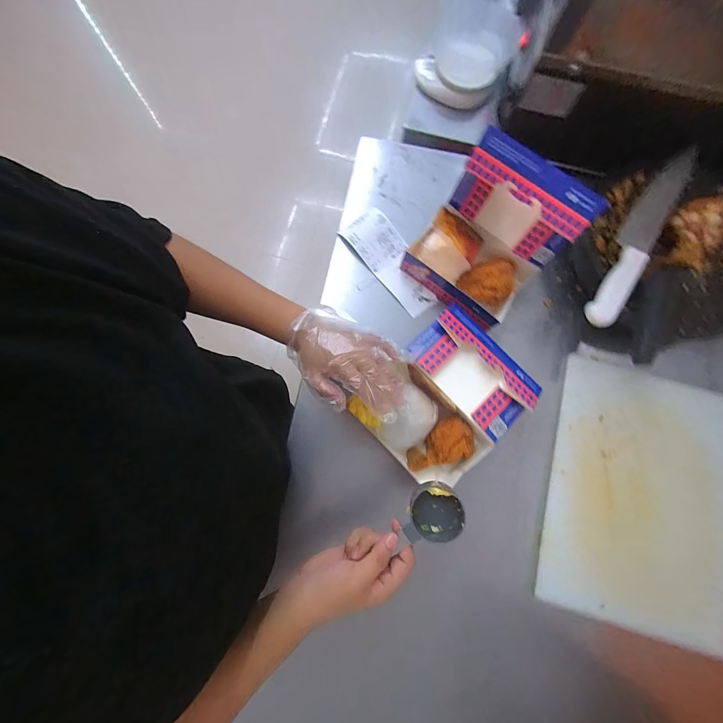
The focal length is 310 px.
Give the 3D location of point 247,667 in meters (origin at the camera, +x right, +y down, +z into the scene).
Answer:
(-0.102, 0.274, 0.273)

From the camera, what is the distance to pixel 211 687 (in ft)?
0.865

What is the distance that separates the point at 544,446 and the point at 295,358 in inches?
15.09

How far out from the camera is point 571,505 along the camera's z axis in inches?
16.57

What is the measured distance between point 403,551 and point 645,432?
0.390m

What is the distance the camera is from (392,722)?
514 millimetres

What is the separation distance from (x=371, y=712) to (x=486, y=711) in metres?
0.195

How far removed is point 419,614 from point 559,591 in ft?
1.213

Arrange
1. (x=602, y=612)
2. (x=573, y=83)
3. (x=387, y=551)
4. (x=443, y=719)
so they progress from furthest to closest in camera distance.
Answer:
(x=443, y=719) → (x=573, y=83) → (x=602, y=612) → (x=387, y=551)

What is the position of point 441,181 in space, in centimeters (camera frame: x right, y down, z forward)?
(14.2, -32.1, 54.6)

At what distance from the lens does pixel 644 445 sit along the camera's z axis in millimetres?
425

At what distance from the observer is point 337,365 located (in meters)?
0.349

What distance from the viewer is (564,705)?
0.476 meters

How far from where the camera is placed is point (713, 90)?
0.408 meters

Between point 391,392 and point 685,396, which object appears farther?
point 685,396

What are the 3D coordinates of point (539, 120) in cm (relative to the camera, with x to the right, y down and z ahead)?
(29.5, -39.9, 50.6)

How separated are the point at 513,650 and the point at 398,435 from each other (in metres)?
0.507

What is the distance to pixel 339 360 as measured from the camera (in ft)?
1.139

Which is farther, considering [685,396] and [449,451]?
[685,396]

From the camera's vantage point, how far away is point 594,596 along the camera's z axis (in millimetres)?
388

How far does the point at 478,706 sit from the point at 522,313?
65.2 cm

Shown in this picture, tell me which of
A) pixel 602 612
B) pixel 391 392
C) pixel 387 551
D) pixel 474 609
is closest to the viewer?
pixel 387 551

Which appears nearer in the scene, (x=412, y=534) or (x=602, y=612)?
(x=412, y=534)
